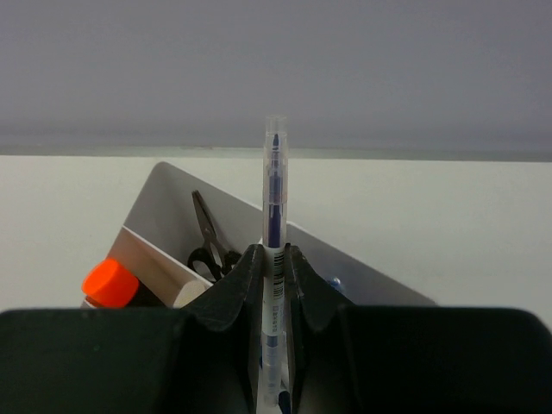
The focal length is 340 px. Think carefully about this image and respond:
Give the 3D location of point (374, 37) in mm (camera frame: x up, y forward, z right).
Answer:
(146, 293, 89)

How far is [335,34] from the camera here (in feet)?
0.967

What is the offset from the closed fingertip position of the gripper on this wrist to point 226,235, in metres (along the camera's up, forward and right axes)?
(-0.001, 0.108, -0.035)

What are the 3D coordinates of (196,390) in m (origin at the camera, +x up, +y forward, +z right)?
(-0.027, 0.050, -0.011)

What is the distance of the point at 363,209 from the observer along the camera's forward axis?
0.346 meters

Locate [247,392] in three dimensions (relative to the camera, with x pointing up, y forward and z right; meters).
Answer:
(-0.049, 0.087, -0.006)

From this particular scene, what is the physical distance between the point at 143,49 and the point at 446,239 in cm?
34.3

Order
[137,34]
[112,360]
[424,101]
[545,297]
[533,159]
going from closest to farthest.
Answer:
1. [112,360]
2. [545,297]
3. [137,34]
4. [424,101]
5. [533,159]

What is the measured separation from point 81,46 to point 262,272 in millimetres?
325

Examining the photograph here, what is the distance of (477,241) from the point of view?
1.030 ft

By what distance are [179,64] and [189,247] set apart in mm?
186

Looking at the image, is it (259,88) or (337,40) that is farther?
(259,88)

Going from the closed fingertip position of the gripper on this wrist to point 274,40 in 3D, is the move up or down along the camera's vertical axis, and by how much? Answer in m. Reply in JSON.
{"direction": "up", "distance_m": 0.170}

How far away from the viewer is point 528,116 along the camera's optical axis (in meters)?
0.345

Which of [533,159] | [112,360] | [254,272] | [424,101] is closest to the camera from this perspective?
[112,360]

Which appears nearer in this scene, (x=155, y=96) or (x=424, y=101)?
(x=424, y=101)

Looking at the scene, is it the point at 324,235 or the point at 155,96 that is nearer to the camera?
the point at 324,235

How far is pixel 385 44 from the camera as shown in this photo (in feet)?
0.977

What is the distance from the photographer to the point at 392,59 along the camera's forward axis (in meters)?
0.309

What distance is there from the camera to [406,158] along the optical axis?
0.393m

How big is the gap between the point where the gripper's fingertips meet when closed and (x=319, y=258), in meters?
0.050

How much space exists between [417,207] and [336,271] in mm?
191

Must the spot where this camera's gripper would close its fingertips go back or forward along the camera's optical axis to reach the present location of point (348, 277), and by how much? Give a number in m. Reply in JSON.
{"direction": "forward", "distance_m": 0.037}

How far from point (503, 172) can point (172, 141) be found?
38.6cm

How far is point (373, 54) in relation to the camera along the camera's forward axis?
308 millimetres

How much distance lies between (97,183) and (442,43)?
1.278ft

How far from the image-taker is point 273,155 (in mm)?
129
